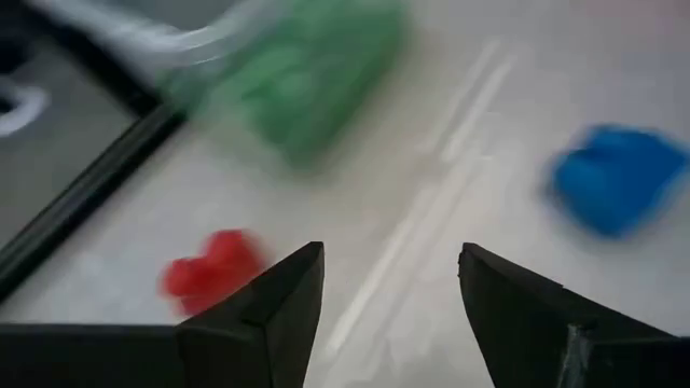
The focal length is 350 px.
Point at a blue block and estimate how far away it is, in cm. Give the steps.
Position in the image: (615, 174)
Endpoints: (575, 216), (656, 134)
Size in pixels = sqrt((656 - 575)^2 + (216 - 134)^2) = 115 px
True size: about 7.0 cm
Depth = focal length * true size / size in pixels = 350 * 7.0 / 115 = 21.3 cm
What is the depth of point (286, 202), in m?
0.279
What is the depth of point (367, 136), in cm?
29.6
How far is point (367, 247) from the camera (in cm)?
25.1
